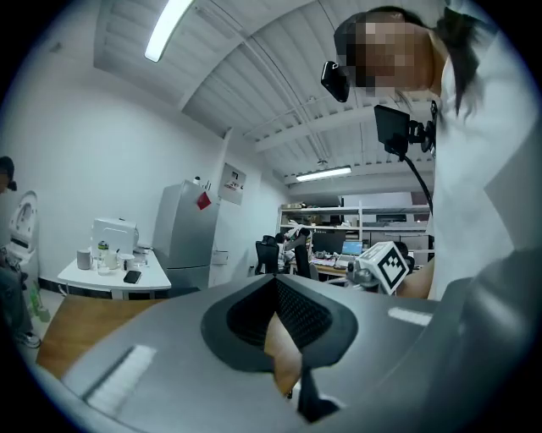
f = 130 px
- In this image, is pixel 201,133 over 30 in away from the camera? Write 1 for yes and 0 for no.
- 1
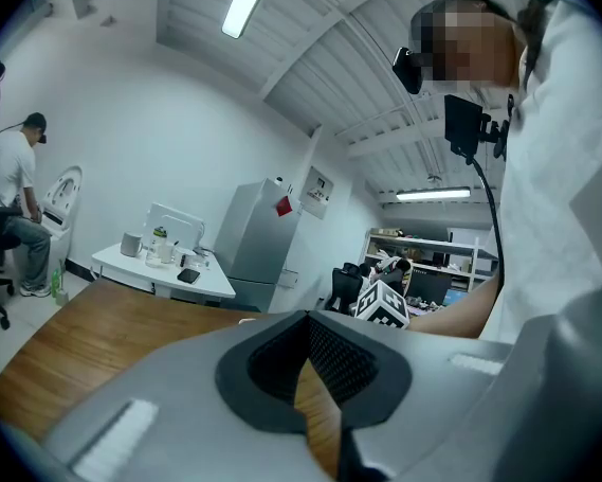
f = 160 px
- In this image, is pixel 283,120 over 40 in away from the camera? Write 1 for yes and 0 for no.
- 1
